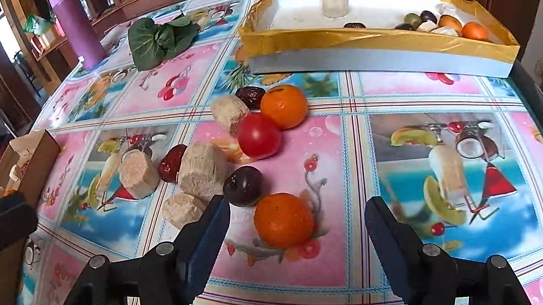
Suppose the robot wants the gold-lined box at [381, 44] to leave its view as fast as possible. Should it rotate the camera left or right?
left
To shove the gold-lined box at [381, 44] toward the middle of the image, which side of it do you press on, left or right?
right
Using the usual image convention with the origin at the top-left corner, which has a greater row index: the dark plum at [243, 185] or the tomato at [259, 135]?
the dark plum
